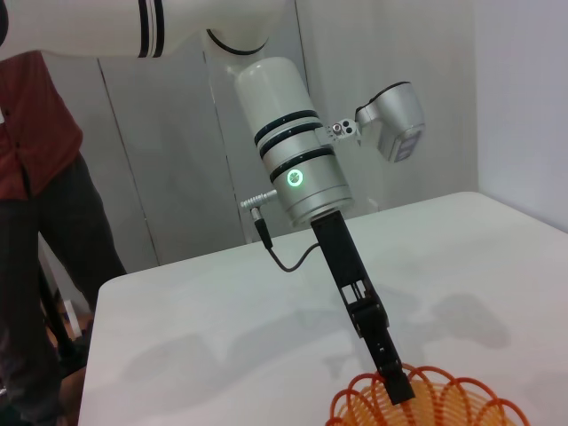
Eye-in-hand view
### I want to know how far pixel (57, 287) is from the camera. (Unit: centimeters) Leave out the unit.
196.2

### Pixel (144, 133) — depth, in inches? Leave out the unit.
72.8

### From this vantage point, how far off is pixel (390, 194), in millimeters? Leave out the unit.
1331

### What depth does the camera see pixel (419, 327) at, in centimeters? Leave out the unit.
55.1

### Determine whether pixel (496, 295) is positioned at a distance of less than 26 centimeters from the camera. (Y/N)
N

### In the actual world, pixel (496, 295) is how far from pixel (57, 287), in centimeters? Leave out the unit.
174.8

